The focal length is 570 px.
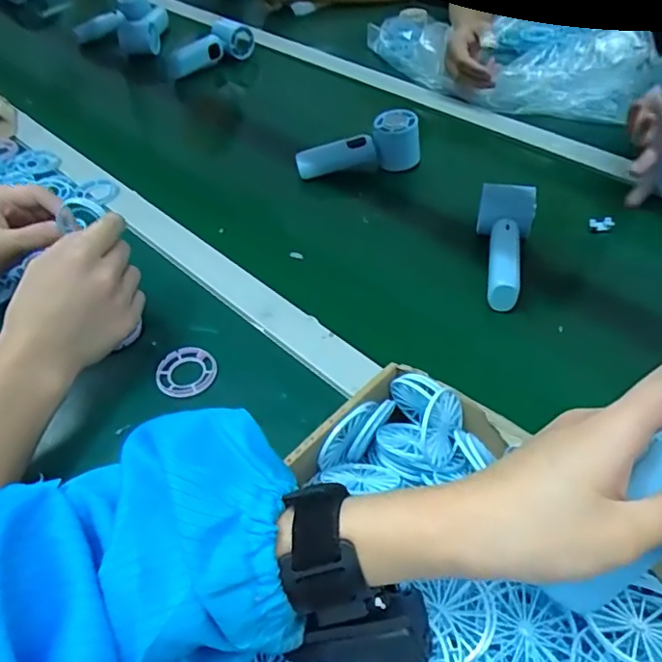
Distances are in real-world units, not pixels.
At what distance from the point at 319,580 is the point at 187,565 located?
5.6 cm

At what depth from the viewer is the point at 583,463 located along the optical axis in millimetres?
232

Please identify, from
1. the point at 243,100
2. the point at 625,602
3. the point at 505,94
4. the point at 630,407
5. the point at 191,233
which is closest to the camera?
the point at 630,407

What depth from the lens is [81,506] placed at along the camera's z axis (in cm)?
26.5

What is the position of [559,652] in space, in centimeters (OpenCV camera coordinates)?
(11.7, 16.5, 29.3)

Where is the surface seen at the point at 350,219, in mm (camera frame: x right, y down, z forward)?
(23, -133, 678)

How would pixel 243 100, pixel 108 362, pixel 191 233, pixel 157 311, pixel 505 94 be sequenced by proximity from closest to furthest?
pixel 108 362 → pixel 157 311 → pixel 191 233 → pixel 505 94 → pixel 243 100

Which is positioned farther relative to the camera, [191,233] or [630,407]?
[191,233]

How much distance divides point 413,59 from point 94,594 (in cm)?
89.6

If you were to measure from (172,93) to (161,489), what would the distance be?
3.003ft

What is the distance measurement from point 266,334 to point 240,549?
0.988 ft

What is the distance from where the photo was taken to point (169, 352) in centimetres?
53.6

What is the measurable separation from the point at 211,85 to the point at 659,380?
97.1 centimetres

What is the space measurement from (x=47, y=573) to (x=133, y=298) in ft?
0.968

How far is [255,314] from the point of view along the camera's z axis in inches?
21.59

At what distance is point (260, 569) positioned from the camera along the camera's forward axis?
24.4 cm

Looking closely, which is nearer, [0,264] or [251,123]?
[0,264]

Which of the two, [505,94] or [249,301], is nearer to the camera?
[249,301]

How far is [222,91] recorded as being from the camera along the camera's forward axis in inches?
40.04

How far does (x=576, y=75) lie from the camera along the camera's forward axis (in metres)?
0.804

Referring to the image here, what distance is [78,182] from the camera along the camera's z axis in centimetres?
76.3

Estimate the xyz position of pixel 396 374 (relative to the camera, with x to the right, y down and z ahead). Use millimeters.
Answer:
(46, 30, 403)

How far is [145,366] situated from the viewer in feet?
1.723
